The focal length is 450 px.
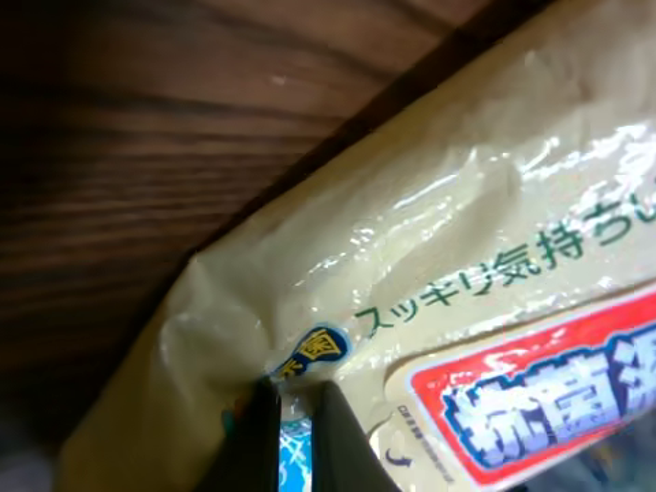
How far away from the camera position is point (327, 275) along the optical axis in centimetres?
7.4

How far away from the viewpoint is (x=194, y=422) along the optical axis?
7.1cm

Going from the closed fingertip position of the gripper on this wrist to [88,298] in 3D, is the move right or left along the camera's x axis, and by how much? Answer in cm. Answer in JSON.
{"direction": "left", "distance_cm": 2.2}

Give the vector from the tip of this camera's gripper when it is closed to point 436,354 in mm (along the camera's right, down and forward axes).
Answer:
(33, -11, 2)

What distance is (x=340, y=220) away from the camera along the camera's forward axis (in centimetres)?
7.0

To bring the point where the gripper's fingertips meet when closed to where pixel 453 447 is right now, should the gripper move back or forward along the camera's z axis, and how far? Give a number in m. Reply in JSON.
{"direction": "forward", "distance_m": 0.022}

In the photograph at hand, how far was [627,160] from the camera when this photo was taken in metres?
0.081

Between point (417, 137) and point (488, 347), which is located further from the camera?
point (488, 347)

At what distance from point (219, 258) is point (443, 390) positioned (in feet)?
0.214

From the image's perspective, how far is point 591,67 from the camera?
0.241ft

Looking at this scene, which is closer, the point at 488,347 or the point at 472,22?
the point at 472,22

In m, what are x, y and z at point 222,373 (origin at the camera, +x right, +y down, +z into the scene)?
(-0.018, 0.022, 0.074)

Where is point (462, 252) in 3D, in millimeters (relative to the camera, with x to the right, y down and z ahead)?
(24, 1, 82)

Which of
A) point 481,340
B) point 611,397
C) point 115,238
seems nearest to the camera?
point 115,238

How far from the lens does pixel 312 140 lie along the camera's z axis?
6.7 centimetres

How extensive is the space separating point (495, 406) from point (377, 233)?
6.5 cm

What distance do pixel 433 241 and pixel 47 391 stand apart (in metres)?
0.066

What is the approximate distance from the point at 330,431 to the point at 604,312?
7.1 cm

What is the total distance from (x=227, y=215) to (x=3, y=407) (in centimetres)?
4.1

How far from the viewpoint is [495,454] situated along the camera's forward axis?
122mm

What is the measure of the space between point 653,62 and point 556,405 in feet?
0.271

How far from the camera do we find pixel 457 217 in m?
0.079

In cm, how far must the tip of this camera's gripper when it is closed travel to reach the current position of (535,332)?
5.8

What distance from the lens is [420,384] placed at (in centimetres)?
10.0

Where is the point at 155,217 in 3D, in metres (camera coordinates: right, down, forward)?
(-0.023, -0.004, 0.057)

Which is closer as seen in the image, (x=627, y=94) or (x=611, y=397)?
(x=627, y=94)

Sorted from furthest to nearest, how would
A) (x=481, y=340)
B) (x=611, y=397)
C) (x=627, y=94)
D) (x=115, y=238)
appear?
(x=611, y=397)
(x=481, y=340)
(x=627, y=94)
(x=115, y=238)
